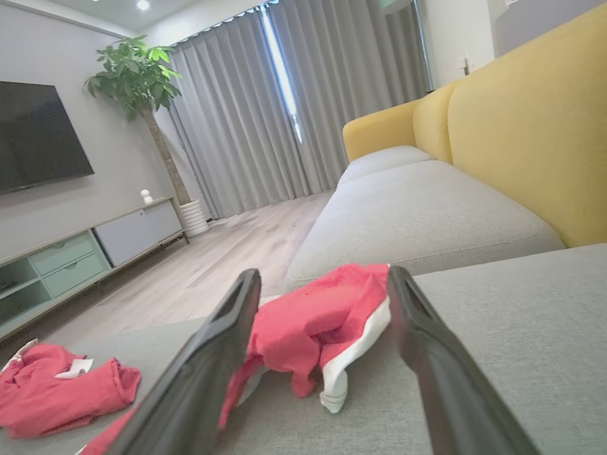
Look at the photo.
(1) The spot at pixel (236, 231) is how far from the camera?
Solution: Approximately 3.015m.
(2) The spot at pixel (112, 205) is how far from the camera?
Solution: Approximately 2.816m.
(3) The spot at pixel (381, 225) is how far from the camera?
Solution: Approximately 0.704m.
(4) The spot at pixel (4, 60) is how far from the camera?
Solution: Approximately 2.258m.
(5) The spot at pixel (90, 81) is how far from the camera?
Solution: Approximately 2.860m.
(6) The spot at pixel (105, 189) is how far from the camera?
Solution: Approximately 2.784m.
